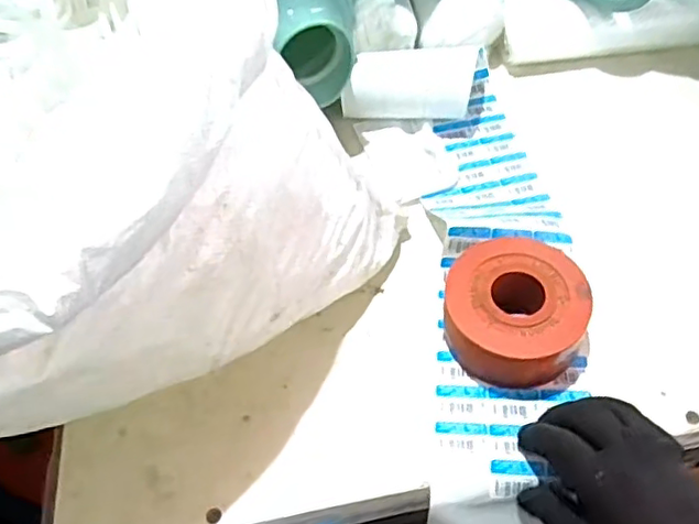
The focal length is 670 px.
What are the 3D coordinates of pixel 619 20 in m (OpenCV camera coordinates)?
(0.262, -0.235, 0.632)

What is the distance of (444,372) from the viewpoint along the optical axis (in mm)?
466

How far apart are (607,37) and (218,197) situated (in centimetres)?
46.2

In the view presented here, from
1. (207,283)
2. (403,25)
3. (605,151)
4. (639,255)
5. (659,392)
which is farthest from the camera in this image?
(403,25)

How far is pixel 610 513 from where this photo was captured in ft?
1.16

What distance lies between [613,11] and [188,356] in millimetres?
510

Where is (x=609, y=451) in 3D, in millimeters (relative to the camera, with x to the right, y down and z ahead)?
(147, 107, 367)

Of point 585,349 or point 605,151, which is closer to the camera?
point 585,349

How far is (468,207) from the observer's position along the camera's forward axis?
21.61 inches

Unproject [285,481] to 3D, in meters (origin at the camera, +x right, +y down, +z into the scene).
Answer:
(-0.041, 0.142, 0.435)

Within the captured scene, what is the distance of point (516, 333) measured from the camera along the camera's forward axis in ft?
1.42

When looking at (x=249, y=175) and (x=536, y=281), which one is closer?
(x=249, y=175)

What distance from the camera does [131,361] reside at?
0.37m

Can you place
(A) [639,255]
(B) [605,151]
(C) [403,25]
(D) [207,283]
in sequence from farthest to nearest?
(C) [403,25] > (B) [605,151] > (A) [639,255] > (D) [207,283]

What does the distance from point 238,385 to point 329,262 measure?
4.35 inches

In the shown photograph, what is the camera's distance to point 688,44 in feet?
2.17

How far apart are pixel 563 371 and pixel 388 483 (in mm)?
144

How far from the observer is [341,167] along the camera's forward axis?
0.48 meters

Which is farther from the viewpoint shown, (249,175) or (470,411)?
(470,411)

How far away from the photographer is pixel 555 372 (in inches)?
17.76

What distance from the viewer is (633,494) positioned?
347 mm

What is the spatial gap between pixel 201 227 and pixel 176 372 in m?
0.10

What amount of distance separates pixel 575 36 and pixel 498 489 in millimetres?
444
